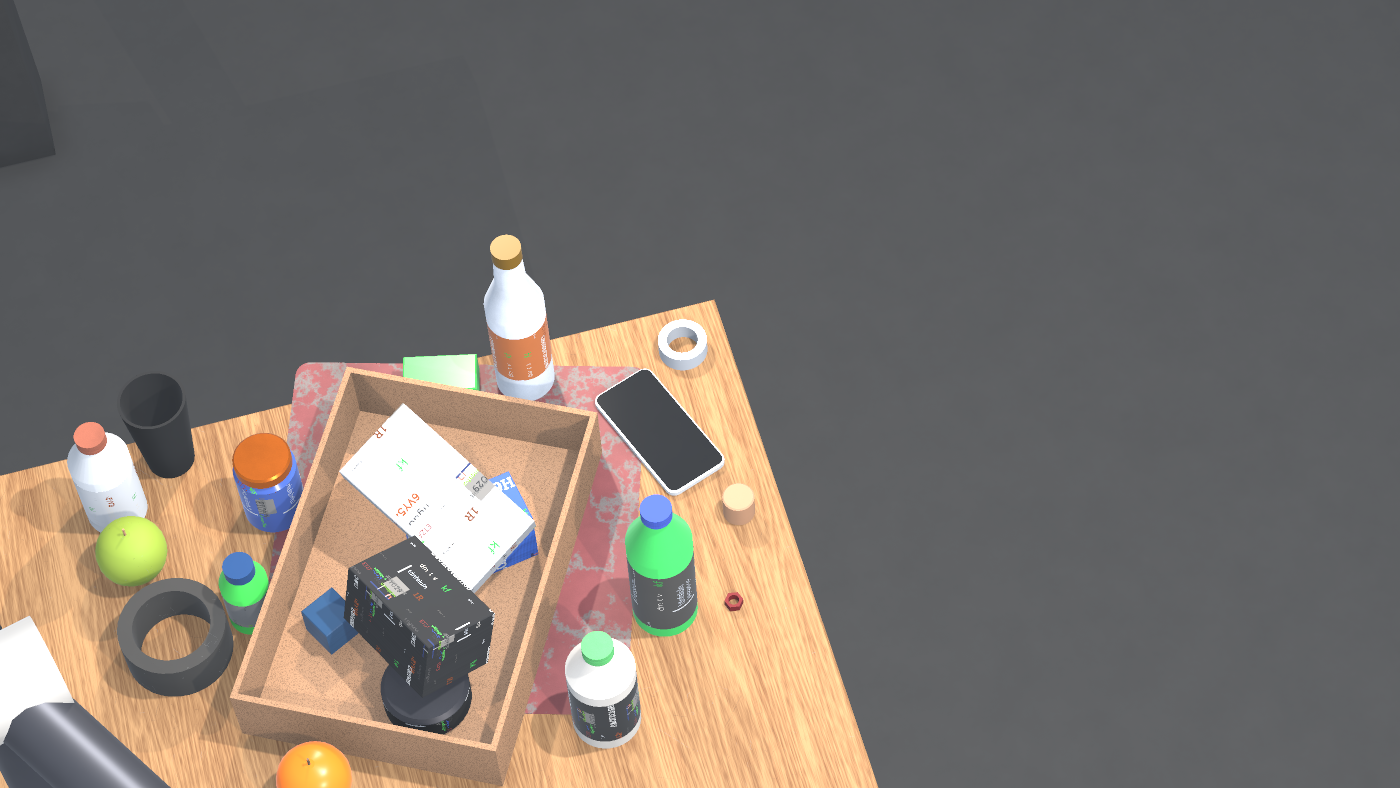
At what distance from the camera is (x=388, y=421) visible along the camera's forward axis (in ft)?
9.86

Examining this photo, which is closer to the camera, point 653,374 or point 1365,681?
point 653,374

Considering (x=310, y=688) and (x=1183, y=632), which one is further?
(x=1183, y=632)

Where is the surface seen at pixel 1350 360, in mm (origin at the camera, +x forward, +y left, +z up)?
(4068, -849, 44)

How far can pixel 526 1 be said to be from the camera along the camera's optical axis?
175.03 inches

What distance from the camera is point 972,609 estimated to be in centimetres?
389.1

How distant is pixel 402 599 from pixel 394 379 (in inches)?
11.23

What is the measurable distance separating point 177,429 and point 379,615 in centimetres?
31.2

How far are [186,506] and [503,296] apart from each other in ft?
1.29

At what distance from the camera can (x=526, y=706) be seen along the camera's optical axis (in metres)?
3.00

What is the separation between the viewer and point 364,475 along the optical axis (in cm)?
299.7

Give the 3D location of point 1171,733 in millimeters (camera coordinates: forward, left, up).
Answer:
(3789, -573, -413)

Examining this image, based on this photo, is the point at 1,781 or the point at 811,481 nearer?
the point at 1,781

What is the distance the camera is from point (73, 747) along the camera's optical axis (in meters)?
2.49

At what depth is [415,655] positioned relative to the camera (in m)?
2.91

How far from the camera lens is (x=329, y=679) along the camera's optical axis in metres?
3.02

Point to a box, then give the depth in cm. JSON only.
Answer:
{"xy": [438, 497], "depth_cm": 299.4}

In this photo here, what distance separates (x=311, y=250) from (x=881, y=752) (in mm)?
1070

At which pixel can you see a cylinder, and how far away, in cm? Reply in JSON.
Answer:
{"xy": [738, 504], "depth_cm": 307.6}
